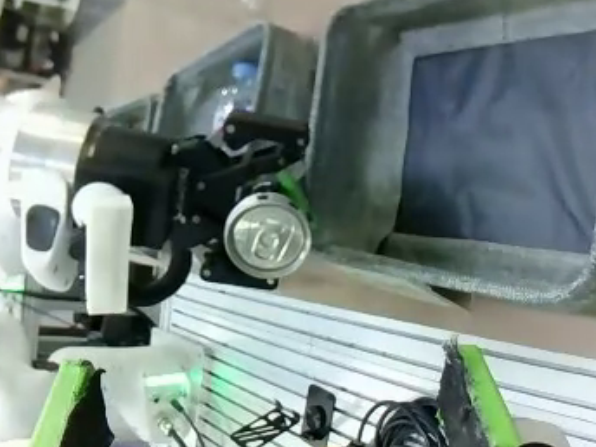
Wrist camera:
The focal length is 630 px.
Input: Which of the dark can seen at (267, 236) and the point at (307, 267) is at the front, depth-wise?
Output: the dark can seen at (267, 236)
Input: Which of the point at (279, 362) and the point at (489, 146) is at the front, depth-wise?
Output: the point at (489, 146)
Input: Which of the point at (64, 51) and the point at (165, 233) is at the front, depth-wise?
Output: the point at (165, 233)
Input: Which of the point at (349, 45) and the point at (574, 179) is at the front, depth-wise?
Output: the point at (574, 179)
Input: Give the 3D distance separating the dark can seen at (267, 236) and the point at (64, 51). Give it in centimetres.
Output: 474.3 centimetres
